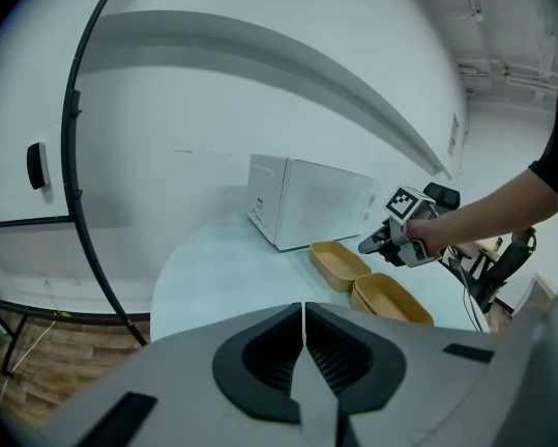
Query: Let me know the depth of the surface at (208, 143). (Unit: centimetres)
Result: around 59.3 centimetres
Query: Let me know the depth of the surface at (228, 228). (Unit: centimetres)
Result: around 53.4 centimetres
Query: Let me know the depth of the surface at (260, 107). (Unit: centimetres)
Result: around 60.0 centimetres
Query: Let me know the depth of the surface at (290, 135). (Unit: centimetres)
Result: around 69.8 centimetres
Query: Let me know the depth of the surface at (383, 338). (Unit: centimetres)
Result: around 4.8 centimetres
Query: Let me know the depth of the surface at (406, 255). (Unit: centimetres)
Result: around 24.9 centimetres
